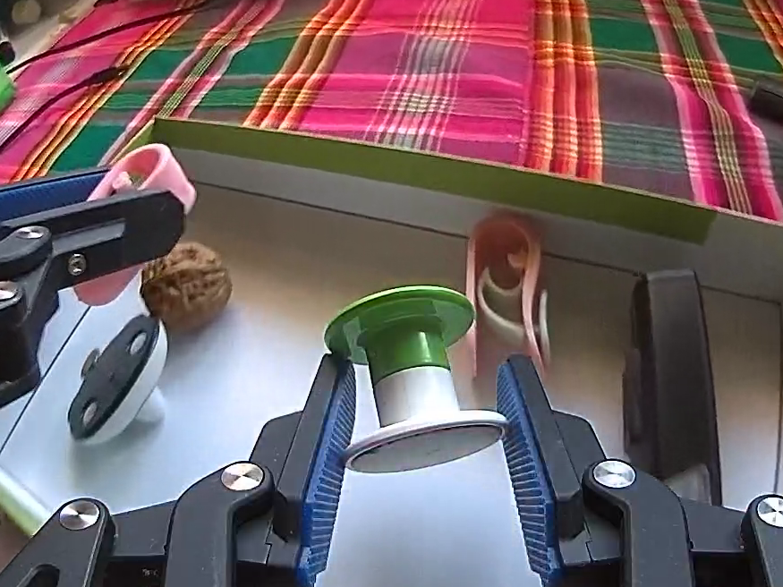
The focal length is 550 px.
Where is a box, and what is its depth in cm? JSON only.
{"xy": [312, 224], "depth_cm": 19.6}
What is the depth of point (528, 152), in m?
0.212
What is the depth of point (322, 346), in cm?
16.4
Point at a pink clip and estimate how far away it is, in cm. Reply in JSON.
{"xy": [148, 167], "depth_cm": 14.3}
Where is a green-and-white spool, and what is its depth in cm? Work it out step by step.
Location: (402, 333)
Opposite edges: (398, 288), (430, 465)
Span in the image = sqrt((430 - 398)^2 + (465 - 288)^2) = 180 px
Actual span: about 3.6 cm
Distance = focal length * actual span / span in the image = 550 * 3.6 / 180 = 11.0 cm
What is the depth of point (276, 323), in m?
0.171
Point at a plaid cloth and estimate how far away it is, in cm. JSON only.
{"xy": [560, 50], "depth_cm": 25.9}
